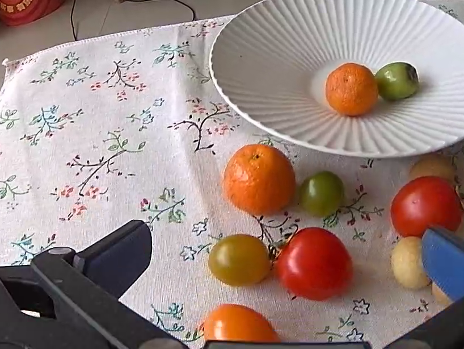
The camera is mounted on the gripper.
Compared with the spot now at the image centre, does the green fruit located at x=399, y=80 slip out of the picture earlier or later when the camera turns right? later
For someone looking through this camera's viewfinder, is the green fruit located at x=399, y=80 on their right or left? right
